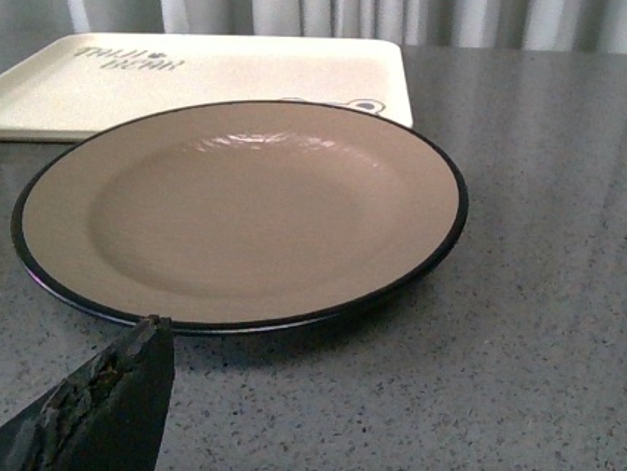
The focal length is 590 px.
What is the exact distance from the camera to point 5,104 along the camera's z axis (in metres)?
0.546

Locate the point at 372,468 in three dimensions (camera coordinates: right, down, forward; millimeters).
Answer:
(22, 88, 225)

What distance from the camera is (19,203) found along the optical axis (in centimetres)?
29.4

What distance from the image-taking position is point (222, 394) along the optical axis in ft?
0.841

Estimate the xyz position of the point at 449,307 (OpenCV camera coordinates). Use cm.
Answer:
(7.0, 3.7, 29.9)

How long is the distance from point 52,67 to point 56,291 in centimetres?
48.4

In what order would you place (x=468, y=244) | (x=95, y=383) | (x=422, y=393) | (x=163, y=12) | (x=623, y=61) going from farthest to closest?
(x=163, y=12), (x=623, y=61), (x=468, y=244), (x=422, y=393), (x=95, y=383)

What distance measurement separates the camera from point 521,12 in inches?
27.43

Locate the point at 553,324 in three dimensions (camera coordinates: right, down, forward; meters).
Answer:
(0.120, 0.044, 0.288)

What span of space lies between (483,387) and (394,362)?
0.132 feet

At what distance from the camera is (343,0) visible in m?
0.679

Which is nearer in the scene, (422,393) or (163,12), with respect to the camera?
(422,393)

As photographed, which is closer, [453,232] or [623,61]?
[453,232]

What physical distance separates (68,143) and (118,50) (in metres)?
0.265

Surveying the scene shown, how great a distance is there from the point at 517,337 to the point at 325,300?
0.346ft

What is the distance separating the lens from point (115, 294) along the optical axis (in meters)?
0.243

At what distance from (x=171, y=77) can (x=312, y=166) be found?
0.299 metres

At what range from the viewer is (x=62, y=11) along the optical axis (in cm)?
75.7

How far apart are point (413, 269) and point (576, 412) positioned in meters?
0.090

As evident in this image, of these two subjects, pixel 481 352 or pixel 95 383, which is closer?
pixel 95 383

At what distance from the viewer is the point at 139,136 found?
36.8cm

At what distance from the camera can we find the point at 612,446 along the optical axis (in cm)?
22.9

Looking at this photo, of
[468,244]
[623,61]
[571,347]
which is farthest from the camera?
[623,61]
